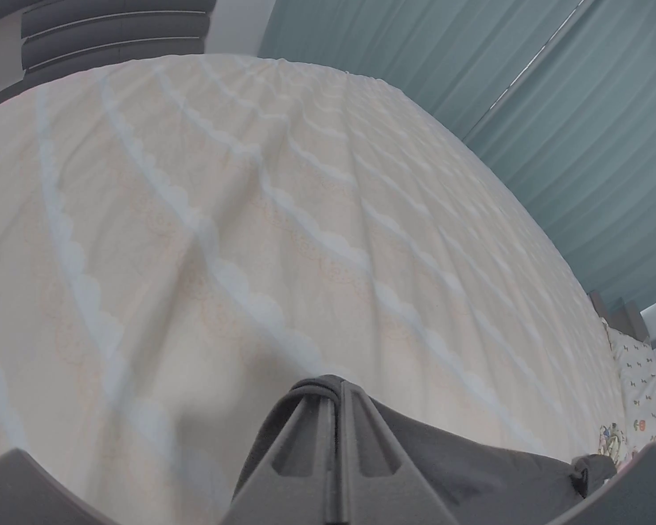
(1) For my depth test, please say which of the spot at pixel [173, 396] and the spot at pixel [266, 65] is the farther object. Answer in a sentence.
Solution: I'd go with the spot at pixel [266, 65].
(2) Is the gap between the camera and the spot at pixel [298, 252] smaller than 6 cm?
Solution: No.
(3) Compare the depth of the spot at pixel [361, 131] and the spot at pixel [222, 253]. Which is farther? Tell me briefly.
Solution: The spot at pixel [361, 131], I'd say.
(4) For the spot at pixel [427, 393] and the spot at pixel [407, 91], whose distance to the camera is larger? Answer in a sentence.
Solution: The spot at pixel [407, 91] sits farther back.
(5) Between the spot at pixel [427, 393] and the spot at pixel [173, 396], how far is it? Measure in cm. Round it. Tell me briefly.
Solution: Straight line: 15 cm.
